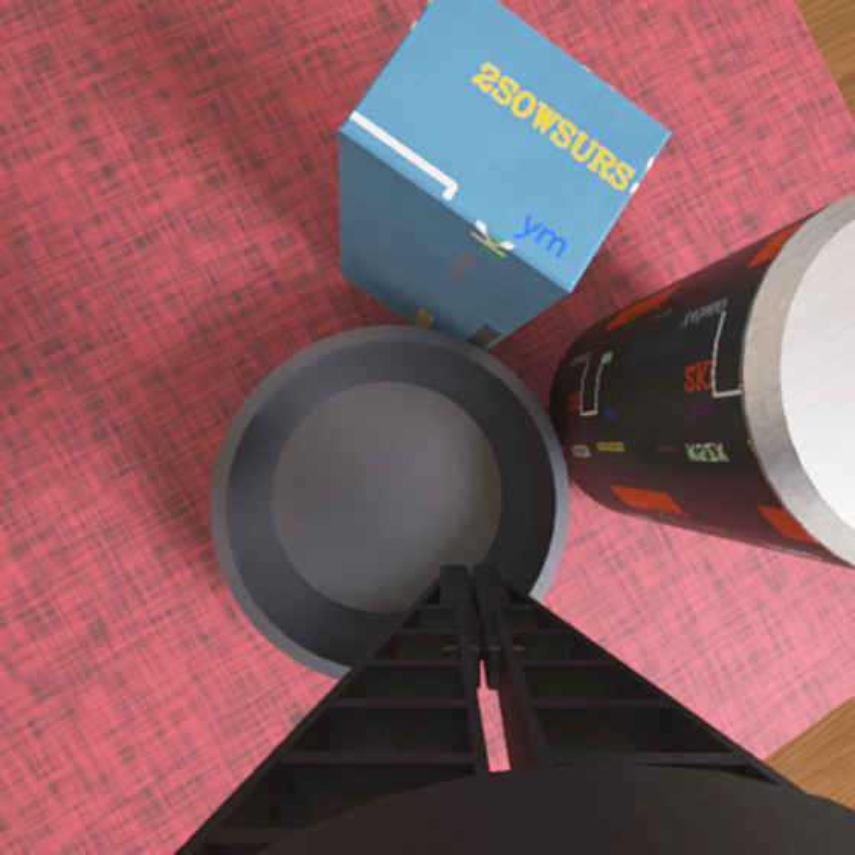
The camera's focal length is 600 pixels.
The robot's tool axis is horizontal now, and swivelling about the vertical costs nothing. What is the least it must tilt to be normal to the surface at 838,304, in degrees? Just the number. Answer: 90
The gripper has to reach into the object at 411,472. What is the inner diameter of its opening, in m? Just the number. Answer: 0.095
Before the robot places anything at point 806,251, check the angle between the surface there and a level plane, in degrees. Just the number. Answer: 44
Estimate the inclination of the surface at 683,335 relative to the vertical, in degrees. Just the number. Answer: 0
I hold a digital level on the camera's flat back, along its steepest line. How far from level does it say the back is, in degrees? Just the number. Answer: 8
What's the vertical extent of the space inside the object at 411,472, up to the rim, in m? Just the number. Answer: 0.027
